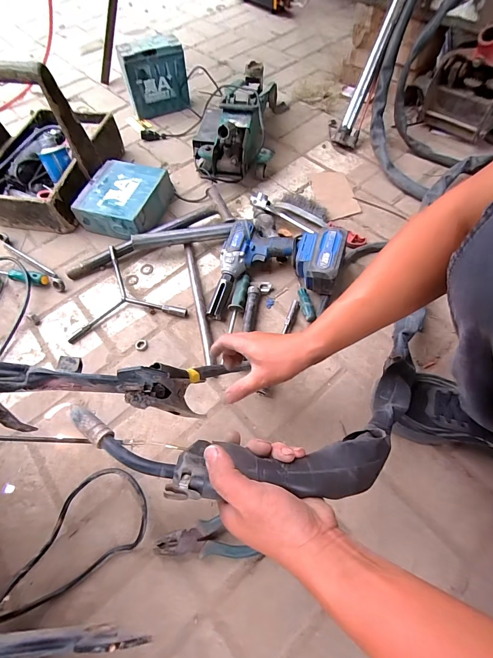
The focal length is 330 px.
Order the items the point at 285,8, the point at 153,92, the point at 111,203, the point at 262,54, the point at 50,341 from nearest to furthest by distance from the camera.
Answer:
1. the point at 50,341
2. the point at 111,203
3. the point at 153,92
4. the point at 262,54
5. the point at 285,8

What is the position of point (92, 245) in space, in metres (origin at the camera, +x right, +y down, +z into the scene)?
(-0.361, -0.197, 0.766)

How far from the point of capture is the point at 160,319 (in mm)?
655

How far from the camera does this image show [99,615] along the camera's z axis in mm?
429

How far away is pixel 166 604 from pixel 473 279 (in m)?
0.520

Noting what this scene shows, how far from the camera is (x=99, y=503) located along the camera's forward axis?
0.501 meters

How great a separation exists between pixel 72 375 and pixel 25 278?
50.0cm

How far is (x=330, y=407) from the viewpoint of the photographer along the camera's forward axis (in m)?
0.548

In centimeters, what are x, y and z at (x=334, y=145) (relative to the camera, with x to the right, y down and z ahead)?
(23.8, -49.9, 88.9)

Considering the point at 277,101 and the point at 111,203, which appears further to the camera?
the point at 277,101

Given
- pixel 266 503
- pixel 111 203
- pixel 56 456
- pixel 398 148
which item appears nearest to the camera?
pixel 266 503

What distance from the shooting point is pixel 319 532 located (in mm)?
252

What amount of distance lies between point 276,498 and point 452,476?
14.98 inches

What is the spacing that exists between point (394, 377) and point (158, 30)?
69.17 inches

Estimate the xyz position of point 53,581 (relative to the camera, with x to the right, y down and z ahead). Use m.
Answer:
(-0.266, 0.348, 0.450)

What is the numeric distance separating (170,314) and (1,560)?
0.452m

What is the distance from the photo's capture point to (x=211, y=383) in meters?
0.580

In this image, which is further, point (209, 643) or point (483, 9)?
point (483, 9)

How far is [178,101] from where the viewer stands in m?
1.028

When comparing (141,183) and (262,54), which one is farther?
(262,54)

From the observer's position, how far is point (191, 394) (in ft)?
1.894

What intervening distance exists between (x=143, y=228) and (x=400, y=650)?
2.480ft

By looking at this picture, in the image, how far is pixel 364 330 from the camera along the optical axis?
38.5cm
